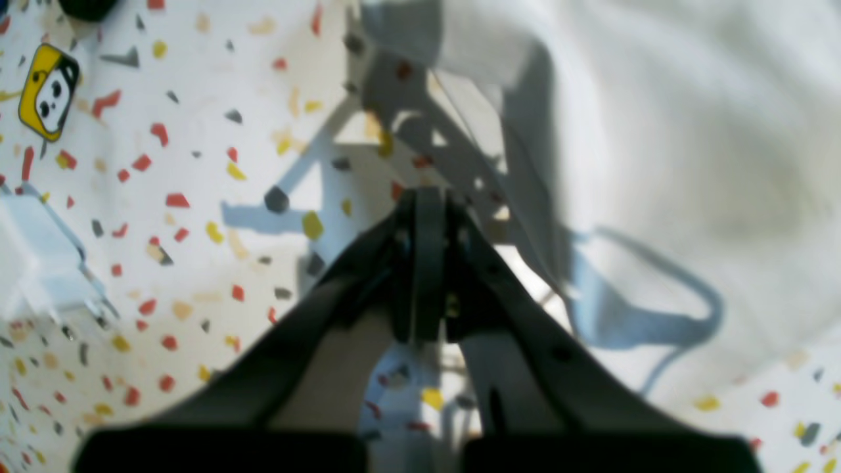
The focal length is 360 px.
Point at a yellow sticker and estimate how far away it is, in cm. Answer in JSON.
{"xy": [54, 74], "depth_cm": 19.0}
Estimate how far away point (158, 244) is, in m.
0.196
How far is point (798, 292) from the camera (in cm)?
15.3
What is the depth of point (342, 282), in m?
0.082
